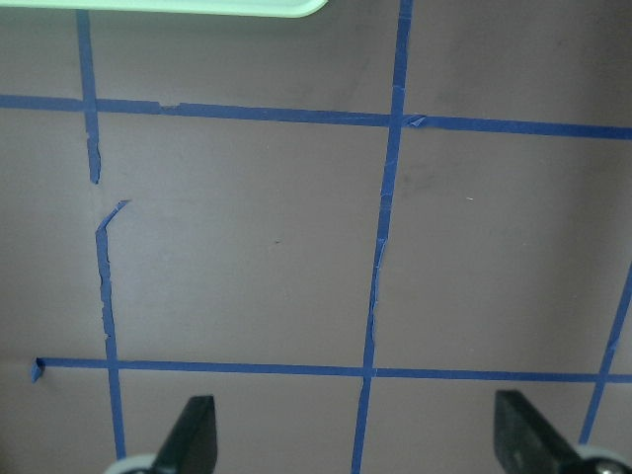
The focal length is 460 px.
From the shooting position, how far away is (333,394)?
0.454m

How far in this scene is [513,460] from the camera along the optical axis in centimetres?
12.8

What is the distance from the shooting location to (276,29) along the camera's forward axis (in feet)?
1.142

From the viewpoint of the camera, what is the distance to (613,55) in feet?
1.187

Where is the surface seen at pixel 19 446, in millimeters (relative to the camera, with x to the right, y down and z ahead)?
(-302, 211, 461)

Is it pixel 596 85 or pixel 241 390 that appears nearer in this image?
pixel 596 85

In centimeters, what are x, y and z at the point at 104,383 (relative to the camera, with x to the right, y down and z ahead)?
(-20.5, 14.0, 44.1)

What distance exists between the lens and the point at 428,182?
15.33 inches

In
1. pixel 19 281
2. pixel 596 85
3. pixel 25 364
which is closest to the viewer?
pixel 596 85

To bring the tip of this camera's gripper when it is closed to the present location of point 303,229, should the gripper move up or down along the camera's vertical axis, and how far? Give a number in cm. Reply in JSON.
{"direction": "up", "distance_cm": 6.6}

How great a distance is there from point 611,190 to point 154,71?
39.4 centimetres

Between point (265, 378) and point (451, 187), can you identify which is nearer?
point (451, 187)

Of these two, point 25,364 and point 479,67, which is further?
point 25,364

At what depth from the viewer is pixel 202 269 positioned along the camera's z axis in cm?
40.7

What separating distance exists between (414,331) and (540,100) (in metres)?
0.228

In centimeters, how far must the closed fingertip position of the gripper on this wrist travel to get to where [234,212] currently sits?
25.9

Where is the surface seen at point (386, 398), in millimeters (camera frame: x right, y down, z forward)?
(69, 159, 457)

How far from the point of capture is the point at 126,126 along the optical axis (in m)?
0.367

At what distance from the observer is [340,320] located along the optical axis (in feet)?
1.403

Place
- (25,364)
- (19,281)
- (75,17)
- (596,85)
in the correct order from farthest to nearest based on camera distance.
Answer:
(25,364), (19,281), (596,85), (75,17)

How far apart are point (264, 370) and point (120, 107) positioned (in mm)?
266

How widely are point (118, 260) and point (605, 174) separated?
0.429 meters

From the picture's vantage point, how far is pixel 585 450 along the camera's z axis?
0.485 metres

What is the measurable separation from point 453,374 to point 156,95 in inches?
14.57

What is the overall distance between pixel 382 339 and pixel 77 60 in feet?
1.144

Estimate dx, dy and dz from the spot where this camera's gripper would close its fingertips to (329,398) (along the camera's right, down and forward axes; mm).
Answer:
(0, 101, 294)

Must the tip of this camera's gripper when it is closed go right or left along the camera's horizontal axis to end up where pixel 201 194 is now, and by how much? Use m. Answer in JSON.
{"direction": "left", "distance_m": 0.109}
